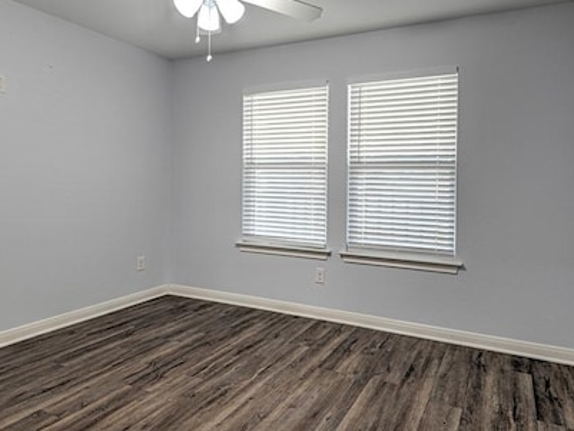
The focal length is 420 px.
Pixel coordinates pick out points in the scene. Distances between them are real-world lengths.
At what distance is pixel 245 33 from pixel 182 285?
2.64 meters

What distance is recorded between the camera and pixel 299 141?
3.88m

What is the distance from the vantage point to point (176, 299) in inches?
175

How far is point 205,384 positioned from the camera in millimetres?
2674

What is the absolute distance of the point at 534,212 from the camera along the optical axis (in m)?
2.95

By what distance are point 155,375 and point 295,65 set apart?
275 centimetres

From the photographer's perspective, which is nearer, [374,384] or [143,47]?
[374,384]

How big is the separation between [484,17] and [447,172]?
1181mm

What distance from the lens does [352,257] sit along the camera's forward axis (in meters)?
3.64

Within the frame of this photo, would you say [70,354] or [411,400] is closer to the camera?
[411,400]

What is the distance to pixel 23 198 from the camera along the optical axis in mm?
3274

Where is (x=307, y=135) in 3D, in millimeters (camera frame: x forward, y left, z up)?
(3837, -192, 743)

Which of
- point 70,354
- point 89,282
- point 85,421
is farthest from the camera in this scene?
point 89,282

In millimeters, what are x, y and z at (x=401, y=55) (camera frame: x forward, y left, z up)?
(3323, -938, 1310)

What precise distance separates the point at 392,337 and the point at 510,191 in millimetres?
1439

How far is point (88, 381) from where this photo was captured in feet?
8.91

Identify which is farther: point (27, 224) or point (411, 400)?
point (27, 224)

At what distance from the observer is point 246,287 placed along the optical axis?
4.23m

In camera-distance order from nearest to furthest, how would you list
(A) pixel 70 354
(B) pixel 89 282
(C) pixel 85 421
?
(C) pixel 85 421 → (A) pixel 70 354 → (B) pixel 89 282

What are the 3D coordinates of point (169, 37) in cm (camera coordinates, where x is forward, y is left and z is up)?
(374, 104, 160)

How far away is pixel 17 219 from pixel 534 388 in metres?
3.70

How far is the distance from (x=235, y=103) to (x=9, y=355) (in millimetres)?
2722

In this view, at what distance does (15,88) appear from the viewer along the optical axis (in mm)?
3150
